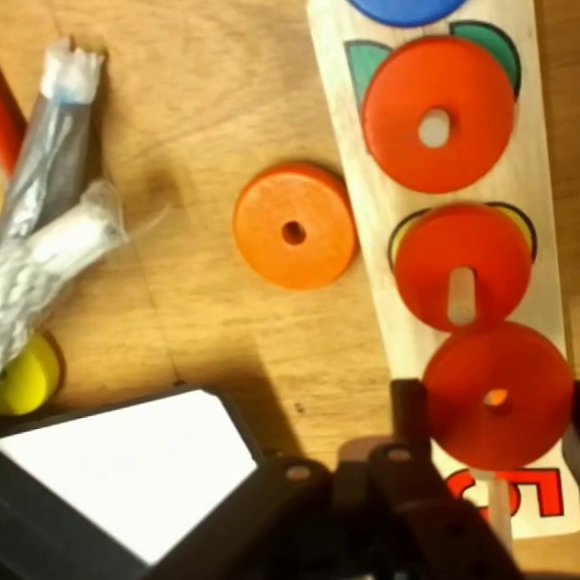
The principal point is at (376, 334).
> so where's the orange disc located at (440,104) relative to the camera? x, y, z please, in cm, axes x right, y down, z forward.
1.6, -5.7, 16.8
